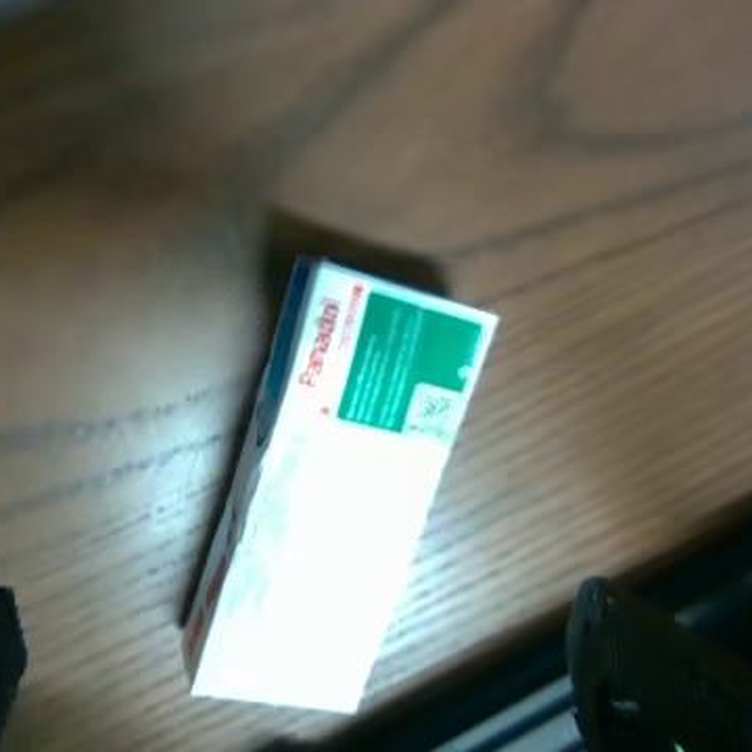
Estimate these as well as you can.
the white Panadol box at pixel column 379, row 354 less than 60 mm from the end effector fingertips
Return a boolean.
false

